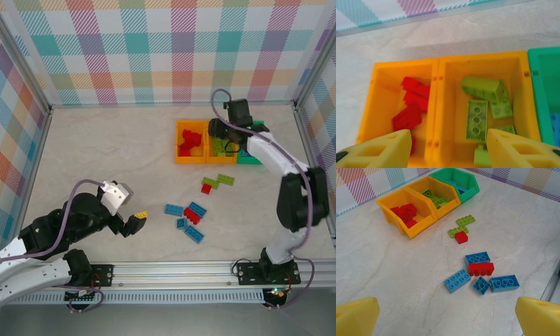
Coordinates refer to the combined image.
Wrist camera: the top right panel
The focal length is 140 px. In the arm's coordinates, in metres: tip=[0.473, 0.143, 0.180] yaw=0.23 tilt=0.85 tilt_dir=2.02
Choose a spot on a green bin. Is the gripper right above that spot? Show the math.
Green bin: at (536, 90)
Where the gripper would land: (469, 136)
Gap right in the picture ≈ 0.088 m
Gap up in the picture ≈ 0.049 m
Picture right, in the arm's axes = (cos(yaw), sin(yaw)) = (cos(0.23), sin(0.23)) = (0.974, 0.228)
Picture up, in the arm's axes = (-sin(yaw), cos(yaw)) = (-0.228, 0.974)
Move = gap right · picture right + gap up · picture up = 0.088 · (0.974, 0.228) + 0.049 · (-0.228, 0.974) = (0.075, 0.068) m
New position = tip + move = (0.473, 0.143) + (0.075, 0.068) = (0.548, 0.211) m
Distance to move = √(0.075² + 0.068²) = 0.101 m
Lined up (within 0.02 m)? 0.101 ≥ 0.02, so no
